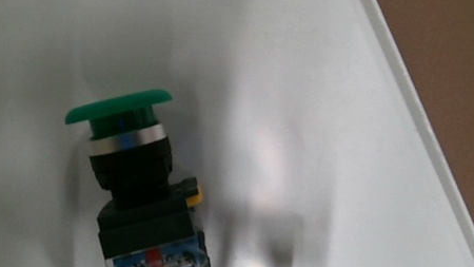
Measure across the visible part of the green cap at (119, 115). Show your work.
Actual span ≈ 1.2 cm
Edge pixels: (115, 97), (123, 132)
Span in the image = √((123 − 115)² + (132 − 97)²) = 36 px
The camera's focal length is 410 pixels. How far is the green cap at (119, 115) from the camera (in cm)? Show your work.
Depth = focal length × actual span ÷ span in the image = 410 × 1.2 ÷ 36 = 13.7 cm
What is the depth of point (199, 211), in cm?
17.7
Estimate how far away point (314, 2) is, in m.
0.174
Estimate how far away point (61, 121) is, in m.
0.172
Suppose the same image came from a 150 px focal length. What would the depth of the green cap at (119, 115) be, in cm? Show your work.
Depth = focal length × actual span ÷ span in the image = 150 × 1.2 ÷ 36 = 5.0 cm
